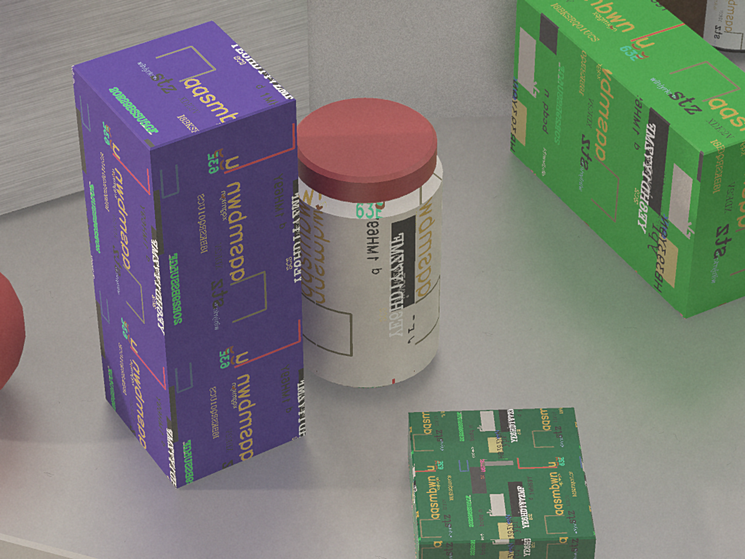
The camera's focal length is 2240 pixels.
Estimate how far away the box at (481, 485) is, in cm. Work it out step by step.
Real span: about 7.8 cm
Opposite edges: (410, 488), (586, 482)
Apparent span = sqrt((586 - 410)^2 + (488 - 482)^2) = 176 px
Distance = focal length * real span / apparent span = 2240 * 7.8 / 176 = 99.3 cm
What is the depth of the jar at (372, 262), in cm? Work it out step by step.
Real span: about 13.9 cm
Opposite edges: (368, 97), (376, 387)
Apparent span = sqrt((376 - 368)^2 + (387 - 97)^2) = 290 px
Distance = focal length * real span / apparent span = 2240 * 13.9 / 290 = 107.4 cm
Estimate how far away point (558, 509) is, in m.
0.98
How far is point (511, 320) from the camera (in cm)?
112.2
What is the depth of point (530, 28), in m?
1.17
